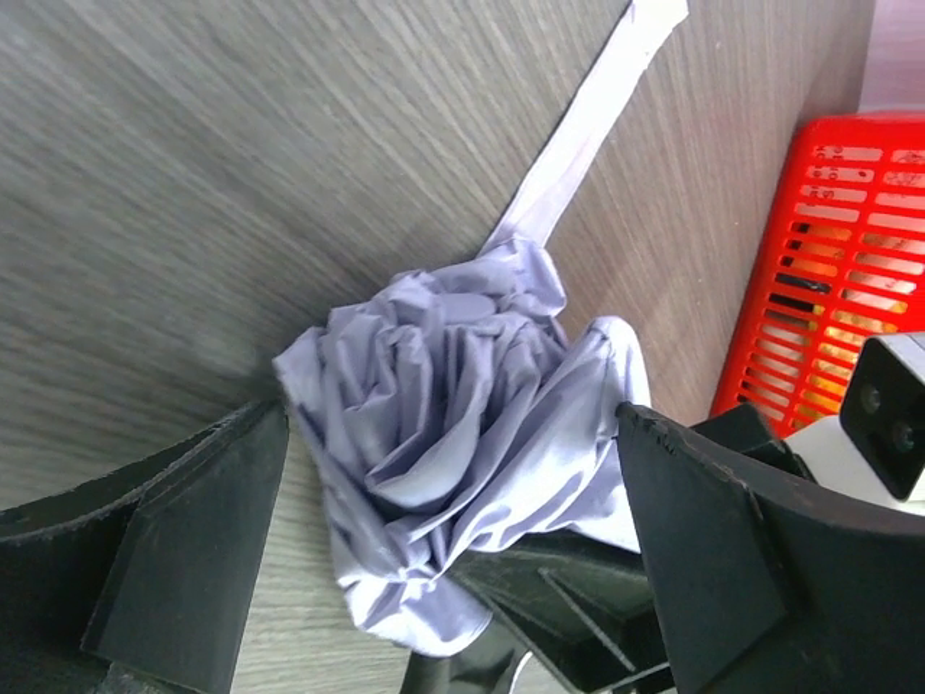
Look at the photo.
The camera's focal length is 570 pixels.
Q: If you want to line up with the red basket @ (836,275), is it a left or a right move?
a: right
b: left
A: a
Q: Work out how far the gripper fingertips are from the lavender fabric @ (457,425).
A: 9 mm
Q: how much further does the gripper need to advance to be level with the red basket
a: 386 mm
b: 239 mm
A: b
